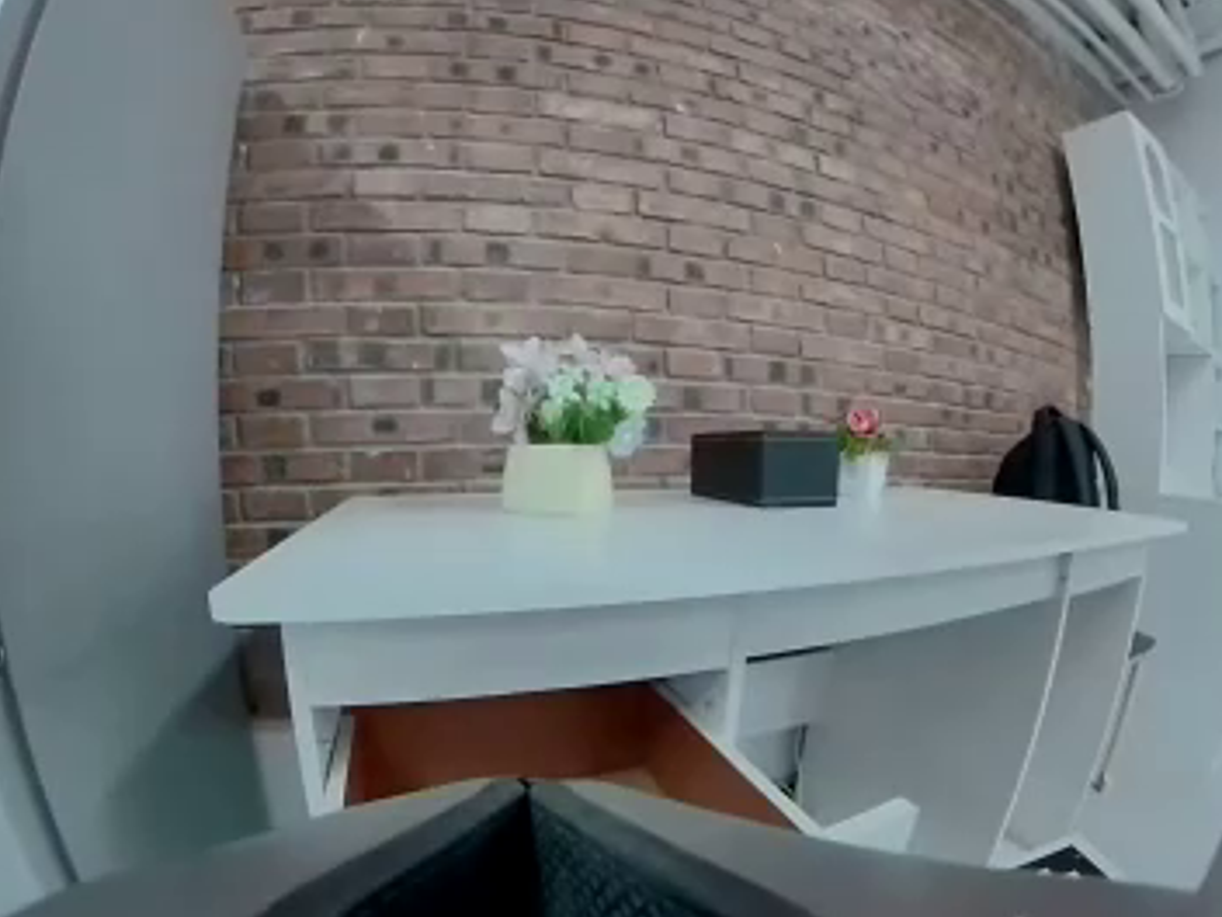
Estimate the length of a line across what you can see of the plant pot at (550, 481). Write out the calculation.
Actual span ≈ 11.5 cm
Edges: (504, 477), (608, 482)
Span in the image = √((608 − 504)² + (482 − 477)²) = 104 px
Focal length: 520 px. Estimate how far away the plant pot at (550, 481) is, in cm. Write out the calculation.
Distance = focal length × actual span / span in the image = 520 × 11.5 / 104 = 57.5 cm
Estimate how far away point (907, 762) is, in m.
0.742
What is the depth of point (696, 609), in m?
0.365
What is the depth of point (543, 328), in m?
0.855
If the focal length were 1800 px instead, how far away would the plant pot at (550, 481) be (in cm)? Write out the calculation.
Distance = focal length × actual span / span in the image = 1800 × 11.5 / 104 = 199.0 cm
